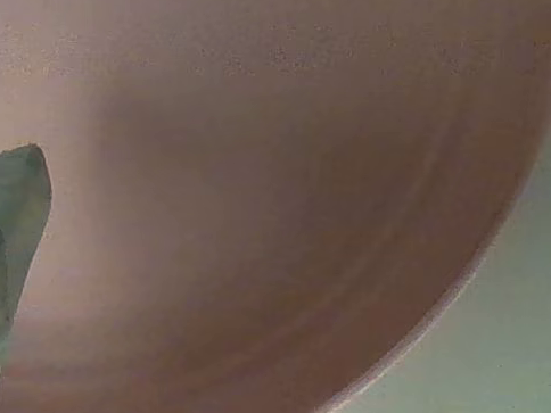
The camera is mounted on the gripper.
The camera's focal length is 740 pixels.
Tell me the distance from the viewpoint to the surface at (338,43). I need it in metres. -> 0.162 metres
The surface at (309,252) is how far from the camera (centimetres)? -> 14.9 centimetres
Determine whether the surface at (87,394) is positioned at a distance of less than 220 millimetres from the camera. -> Yes
